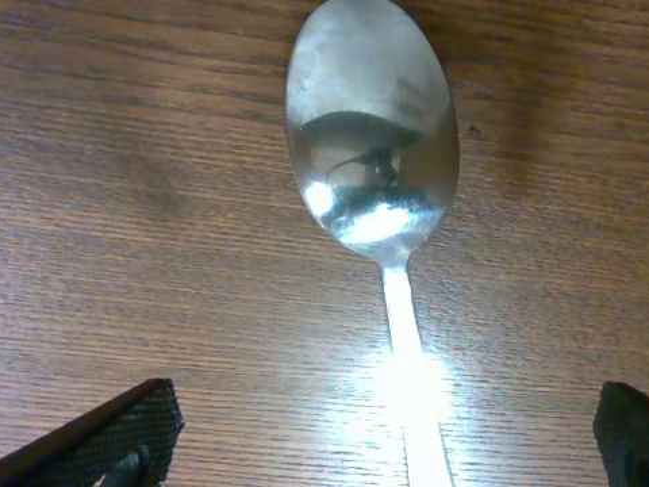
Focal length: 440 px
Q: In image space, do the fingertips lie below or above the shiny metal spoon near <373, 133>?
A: below
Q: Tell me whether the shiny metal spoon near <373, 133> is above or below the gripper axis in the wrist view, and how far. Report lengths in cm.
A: up: 5.1
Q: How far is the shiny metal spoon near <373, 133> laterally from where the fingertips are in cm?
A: left: 0.2
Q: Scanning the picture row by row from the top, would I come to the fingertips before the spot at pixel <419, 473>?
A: yes
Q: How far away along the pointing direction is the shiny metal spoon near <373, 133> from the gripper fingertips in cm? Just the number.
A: 3.2
